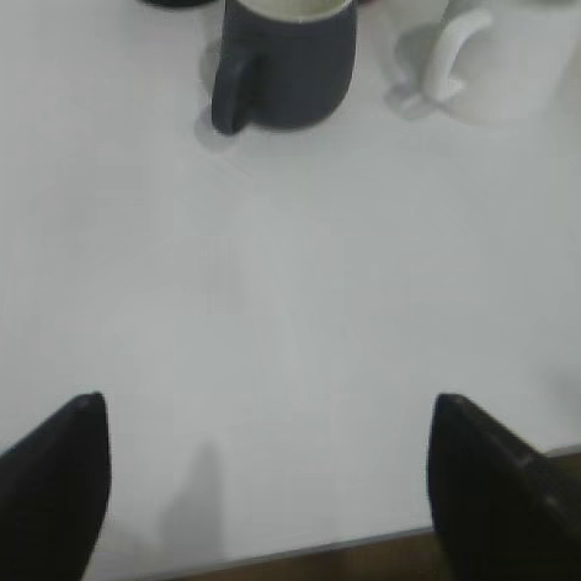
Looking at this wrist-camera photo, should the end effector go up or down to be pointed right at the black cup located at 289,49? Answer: Up.
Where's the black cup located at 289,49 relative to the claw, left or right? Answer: Right.
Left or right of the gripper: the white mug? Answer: Right.
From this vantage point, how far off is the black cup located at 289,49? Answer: Roughly 339 mm.
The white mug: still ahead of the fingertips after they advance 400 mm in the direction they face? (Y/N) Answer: N.
